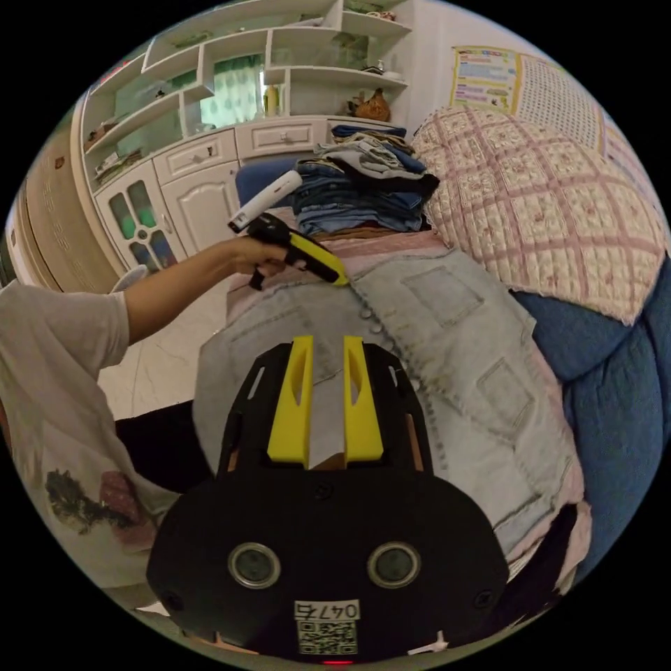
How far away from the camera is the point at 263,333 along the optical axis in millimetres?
441

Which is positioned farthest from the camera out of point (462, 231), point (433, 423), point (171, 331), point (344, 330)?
point (171, 331)

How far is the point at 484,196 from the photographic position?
453 mm

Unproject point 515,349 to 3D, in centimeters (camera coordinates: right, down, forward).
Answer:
(50.0, 2.4, 42.1)

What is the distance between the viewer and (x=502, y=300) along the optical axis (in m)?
0.482

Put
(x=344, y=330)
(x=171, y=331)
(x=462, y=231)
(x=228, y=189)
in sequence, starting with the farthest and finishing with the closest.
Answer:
(x=171, y=331)
(x=228, y=189)
(x=462, y=231)
(x=344, y=330)

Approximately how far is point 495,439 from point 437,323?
30.9 centimetres

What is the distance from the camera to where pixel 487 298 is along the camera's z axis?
513 mm

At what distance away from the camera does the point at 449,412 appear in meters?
0.345

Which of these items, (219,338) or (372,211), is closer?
(219,338)

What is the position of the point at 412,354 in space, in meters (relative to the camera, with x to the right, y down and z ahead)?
(0.163, 0.029, 0.413)

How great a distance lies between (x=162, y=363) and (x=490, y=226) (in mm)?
2085

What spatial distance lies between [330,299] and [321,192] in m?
0.447

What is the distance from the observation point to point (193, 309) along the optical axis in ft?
4.736

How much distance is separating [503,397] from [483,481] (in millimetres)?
199

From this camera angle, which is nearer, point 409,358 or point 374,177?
point 409,358

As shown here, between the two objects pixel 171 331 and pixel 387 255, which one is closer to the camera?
pixel 387 255

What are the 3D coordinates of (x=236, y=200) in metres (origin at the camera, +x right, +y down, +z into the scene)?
(-0.751, -1.042, 1.132)

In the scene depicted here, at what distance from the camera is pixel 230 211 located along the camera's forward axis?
1.191 metres

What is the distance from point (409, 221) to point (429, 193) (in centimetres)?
16.0

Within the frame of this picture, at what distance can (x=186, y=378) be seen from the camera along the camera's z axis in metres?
1.132

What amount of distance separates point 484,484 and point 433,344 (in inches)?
13.06

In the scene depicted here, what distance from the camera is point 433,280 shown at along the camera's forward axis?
556 millimetres
